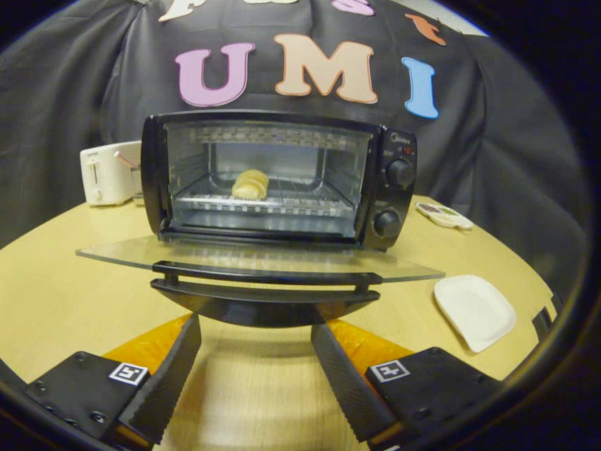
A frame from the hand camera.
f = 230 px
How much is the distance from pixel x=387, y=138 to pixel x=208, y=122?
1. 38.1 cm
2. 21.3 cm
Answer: 2
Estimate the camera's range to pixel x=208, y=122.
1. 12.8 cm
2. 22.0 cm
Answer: 2
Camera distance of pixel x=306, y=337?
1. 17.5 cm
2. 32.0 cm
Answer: 1
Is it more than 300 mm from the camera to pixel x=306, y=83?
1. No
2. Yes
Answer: 2
